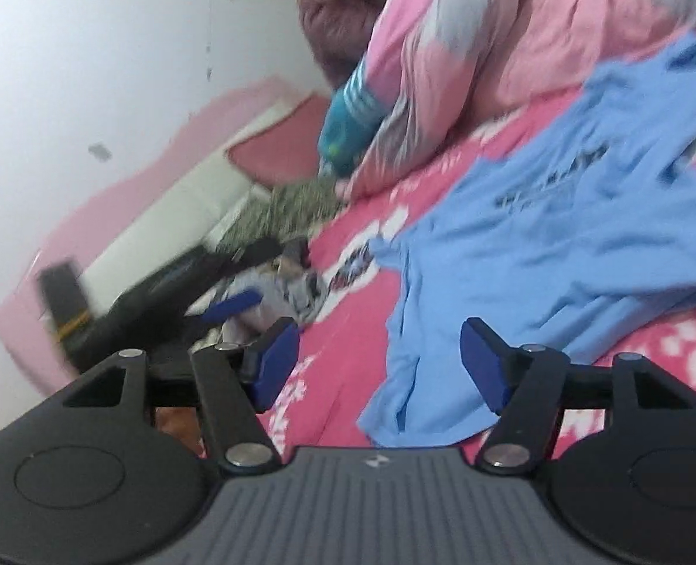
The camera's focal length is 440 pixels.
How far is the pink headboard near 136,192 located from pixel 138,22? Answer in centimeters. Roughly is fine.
approximately 87 cm
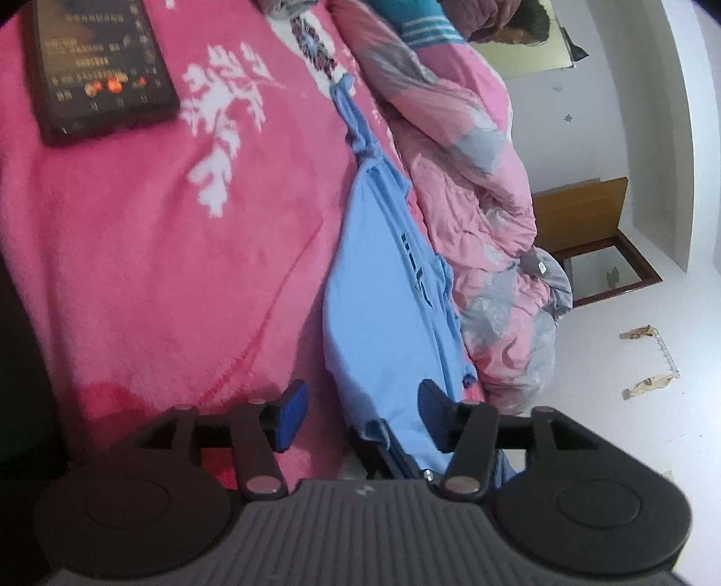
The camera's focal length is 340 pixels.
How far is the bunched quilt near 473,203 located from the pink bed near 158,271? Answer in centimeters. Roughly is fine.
approximately 85 cm
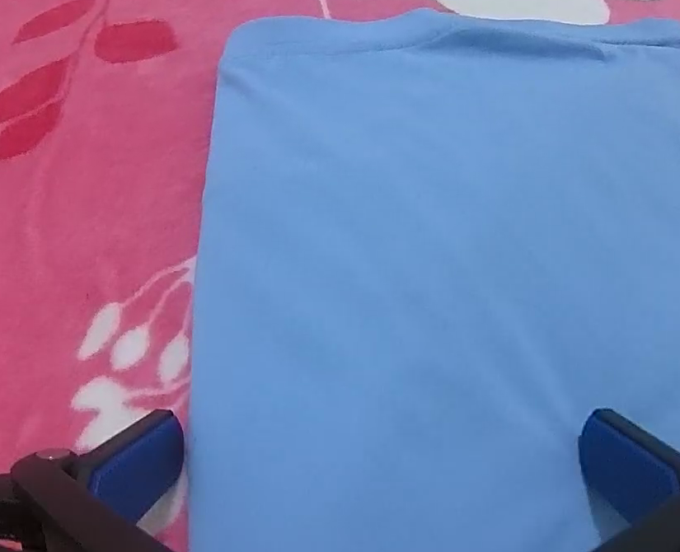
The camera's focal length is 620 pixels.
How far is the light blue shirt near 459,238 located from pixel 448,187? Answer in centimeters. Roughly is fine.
approximately 2 cm
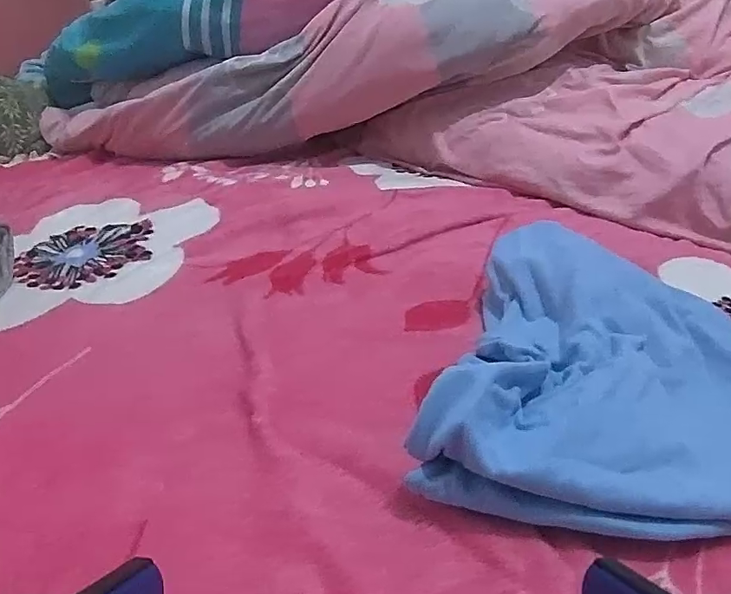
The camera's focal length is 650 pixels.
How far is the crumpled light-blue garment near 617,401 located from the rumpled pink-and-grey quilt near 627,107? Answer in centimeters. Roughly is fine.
approximately 53 cm
